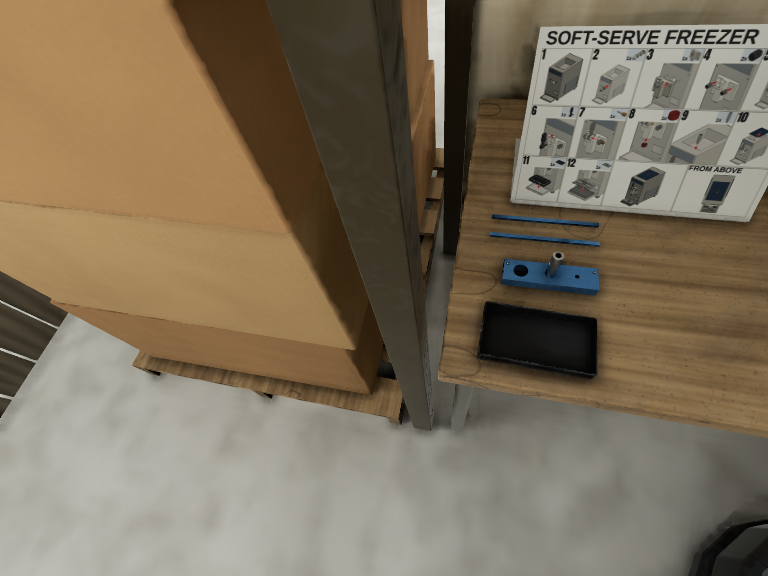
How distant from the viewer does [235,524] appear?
4.049ft

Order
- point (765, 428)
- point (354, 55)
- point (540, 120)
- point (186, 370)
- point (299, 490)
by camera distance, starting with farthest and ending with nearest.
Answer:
point (186, 370) > point (299, 490) > point (540, 120) > point (765, 428) > point (354, 55)

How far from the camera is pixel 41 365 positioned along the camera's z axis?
161.3cm

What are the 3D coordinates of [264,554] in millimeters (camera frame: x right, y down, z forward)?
(-362, 807, 1184)

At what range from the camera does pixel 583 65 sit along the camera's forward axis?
659 millimetres

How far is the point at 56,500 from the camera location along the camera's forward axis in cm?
134.0

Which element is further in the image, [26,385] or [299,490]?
[26,385]

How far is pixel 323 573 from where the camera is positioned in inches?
44.96

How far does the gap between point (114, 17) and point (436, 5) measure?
2893 mm

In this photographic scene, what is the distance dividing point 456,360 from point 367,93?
0.504 meters

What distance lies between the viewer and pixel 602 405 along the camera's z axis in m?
0.612

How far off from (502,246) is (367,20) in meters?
0.609

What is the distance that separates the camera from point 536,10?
2.656 ft

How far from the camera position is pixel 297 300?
2.263 feet

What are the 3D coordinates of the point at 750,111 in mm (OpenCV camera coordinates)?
(594, -286, 634)

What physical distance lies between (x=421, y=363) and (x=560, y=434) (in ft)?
2.665

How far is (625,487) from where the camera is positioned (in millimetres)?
1150

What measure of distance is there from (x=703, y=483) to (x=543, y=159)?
1.089 m

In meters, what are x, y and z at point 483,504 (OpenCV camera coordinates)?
(0.299, 0.650, 1.175)

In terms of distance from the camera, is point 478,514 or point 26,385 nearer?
point 478,514

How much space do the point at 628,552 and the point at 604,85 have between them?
118.6cm

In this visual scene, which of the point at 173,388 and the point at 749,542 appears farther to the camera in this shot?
the point at 173,388

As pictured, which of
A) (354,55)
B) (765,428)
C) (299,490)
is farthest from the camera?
(299,490)
